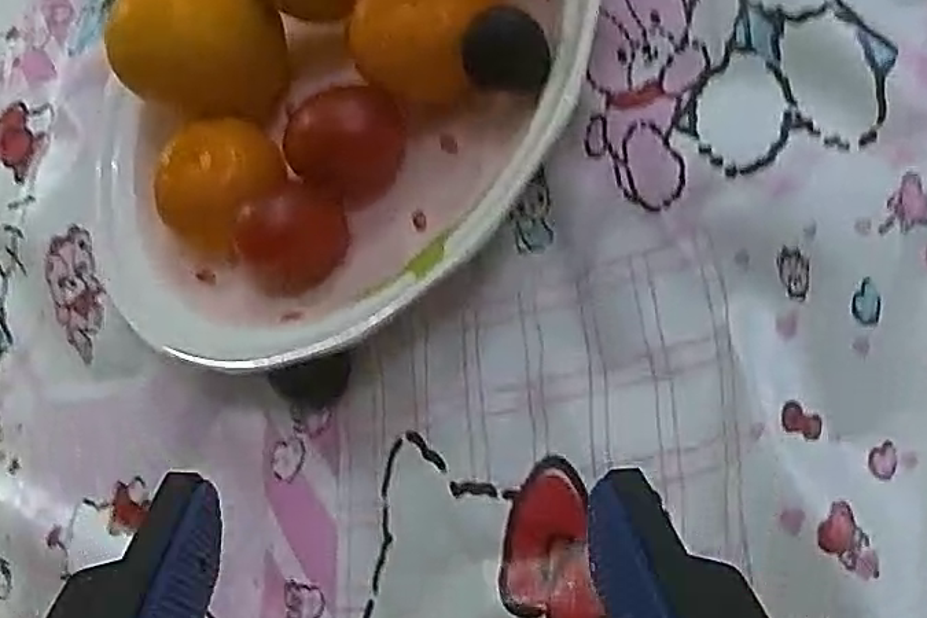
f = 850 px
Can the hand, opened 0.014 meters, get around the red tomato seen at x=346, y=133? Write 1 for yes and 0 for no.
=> 0
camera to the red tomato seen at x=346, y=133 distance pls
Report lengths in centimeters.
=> Approximately 23.6 centimeters.
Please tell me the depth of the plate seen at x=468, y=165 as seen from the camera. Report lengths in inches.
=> Roughly 9.2 inches.
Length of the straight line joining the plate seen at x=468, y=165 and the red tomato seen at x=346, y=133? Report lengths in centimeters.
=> 3.5 centimeters or so.
